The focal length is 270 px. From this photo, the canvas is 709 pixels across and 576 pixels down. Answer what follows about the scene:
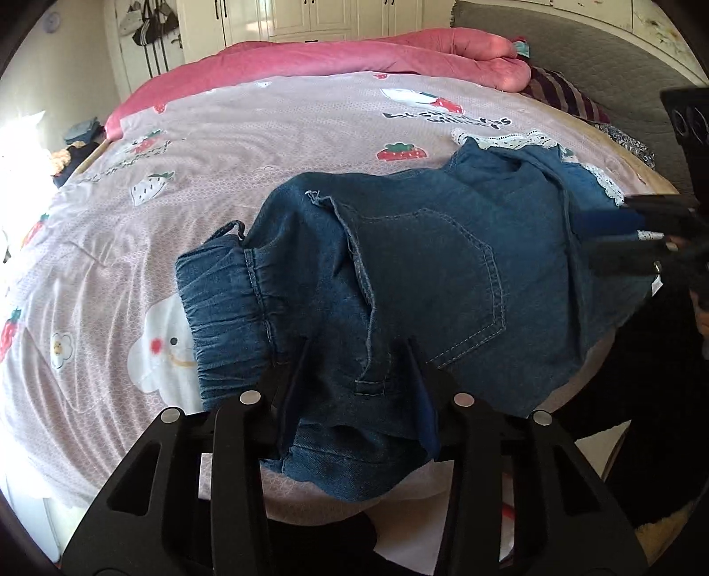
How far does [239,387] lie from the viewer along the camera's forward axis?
10.2 cm

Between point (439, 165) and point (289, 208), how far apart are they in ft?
0.666

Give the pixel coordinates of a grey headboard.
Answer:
(576,58)

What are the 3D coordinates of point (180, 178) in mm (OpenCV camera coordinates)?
(-201, -120, 252)

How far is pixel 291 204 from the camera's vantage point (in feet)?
0.419

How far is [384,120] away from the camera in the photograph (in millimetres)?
346

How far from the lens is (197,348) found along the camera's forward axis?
0.106 m

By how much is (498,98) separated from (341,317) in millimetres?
730

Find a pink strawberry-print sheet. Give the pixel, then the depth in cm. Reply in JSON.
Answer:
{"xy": [265, 146], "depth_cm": 29.4}

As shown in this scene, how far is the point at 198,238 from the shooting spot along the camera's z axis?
0.185 meters

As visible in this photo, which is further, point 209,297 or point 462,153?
point 462,153

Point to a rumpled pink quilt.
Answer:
(399, 48)

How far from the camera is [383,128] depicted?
32.5 centimetres

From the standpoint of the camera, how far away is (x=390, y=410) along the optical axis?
0.313 feet

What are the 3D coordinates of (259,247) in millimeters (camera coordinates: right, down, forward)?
(-42, -16, 117)

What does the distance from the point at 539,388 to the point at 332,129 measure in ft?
1.172

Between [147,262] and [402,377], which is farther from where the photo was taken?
[147,262]

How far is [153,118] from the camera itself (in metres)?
0.479

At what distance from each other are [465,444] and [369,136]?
0.338 meters

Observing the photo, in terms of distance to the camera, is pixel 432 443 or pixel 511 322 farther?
pixel 511 322
